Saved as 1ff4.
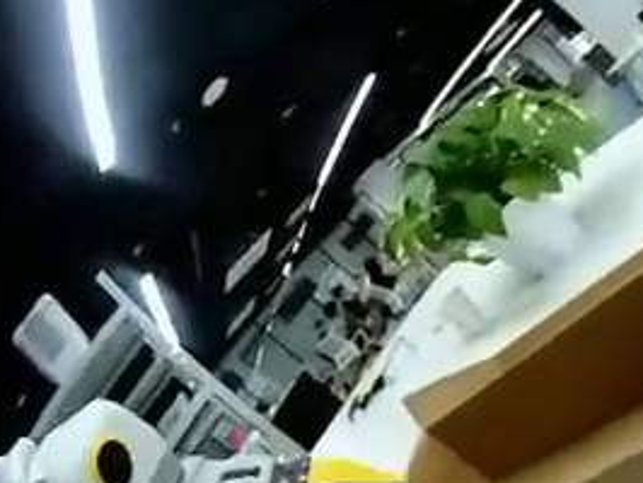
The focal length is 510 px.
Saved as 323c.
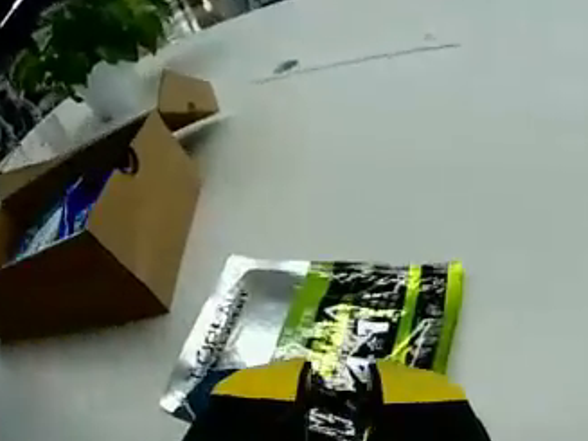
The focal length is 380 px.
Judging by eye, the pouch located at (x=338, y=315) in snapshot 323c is 0.203 meters from the camera.
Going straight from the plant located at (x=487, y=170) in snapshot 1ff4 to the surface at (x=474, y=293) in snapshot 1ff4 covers 0.495 meters.
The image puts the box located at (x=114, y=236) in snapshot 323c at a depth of 0.229 meters.
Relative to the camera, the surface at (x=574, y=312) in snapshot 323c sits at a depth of 0.143 meters.
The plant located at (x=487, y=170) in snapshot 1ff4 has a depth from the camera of 0.721 meters.
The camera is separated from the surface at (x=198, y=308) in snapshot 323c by 0.254 meters.
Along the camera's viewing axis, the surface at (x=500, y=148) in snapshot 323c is 0.240 meters out.
